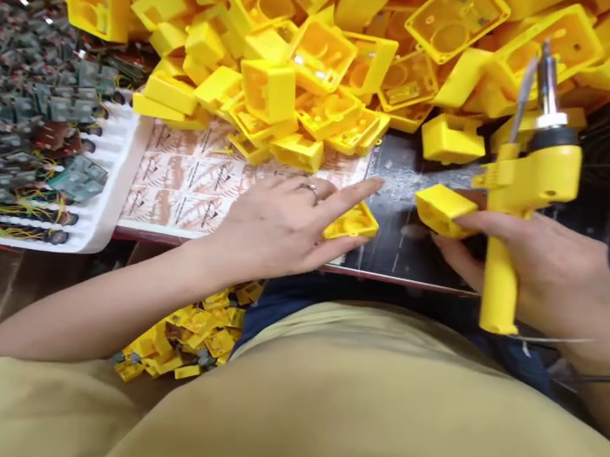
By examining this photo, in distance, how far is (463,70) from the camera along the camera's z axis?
203 millimetres

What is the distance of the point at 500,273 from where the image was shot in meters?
0.18

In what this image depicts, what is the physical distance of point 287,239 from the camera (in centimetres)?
18.4

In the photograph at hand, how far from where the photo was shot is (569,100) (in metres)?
0.22

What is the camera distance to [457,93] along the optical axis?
8.35 inches

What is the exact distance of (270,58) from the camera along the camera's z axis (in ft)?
0.68

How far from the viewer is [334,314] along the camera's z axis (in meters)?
0.33

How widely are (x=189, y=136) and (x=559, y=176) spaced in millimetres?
318

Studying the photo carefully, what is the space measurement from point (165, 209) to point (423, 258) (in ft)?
0.87

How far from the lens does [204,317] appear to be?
0.46 metres

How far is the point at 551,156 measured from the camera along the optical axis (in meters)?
0.15

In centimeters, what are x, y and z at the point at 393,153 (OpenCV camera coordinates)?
(8.4, -9.4, 27.3)

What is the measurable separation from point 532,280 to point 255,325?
0.35m

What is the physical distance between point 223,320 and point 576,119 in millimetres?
542

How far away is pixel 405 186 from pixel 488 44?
0.14 metres

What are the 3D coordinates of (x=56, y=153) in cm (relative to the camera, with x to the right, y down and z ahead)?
(-25.3, -10.0, 26.7)

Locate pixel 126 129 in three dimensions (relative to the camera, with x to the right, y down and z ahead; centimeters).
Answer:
(-18.8, -13.8, 28.3)

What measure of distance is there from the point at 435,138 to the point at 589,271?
157 millimetres
